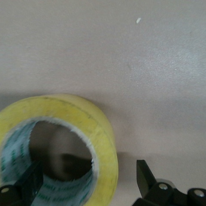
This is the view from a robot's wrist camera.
Lining up with the tape near (91, 124) — what's the left/right and up/down move for the gripper in cm?
right: 0, up: 5

